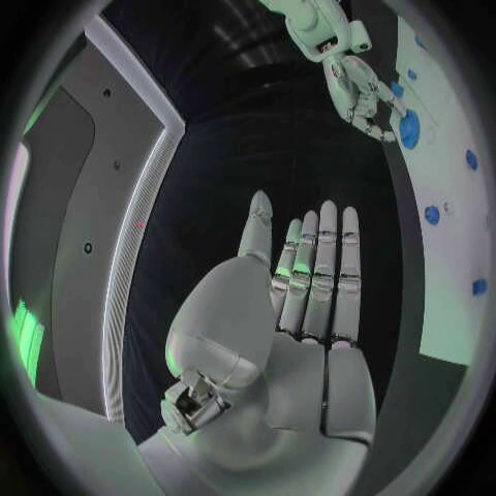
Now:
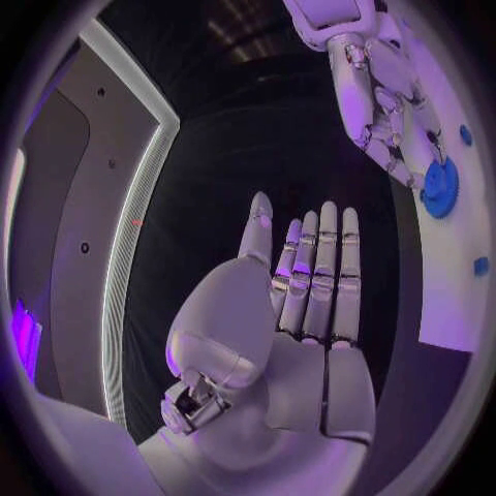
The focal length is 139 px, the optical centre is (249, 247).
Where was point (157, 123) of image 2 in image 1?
[162, 126]
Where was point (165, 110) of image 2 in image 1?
[170, 113]
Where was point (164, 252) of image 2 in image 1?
[168, 255]
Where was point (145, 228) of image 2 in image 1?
[149, 230]
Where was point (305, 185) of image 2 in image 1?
[308, 192]
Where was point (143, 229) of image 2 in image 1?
[147, 231]
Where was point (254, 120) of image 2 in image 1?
[259, 126]
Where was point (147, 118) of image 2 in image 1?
[152, 120]
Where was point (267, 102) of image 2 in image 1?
[271, 109]
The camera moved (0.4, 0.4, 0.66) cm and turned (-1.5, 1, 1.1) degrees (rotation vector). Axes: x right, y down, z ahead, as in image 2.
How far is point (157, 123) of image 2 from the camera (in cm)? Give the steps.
In image 1: (162, 126)
Lens distortion: too large to triangulate
Estimated depth: about 127.9 cm
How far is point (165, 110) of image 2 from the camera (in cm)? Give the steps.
In image 1: (170, 113)
Lens distortion: too large to triangulate
Estimated depth: about 128.3 cm
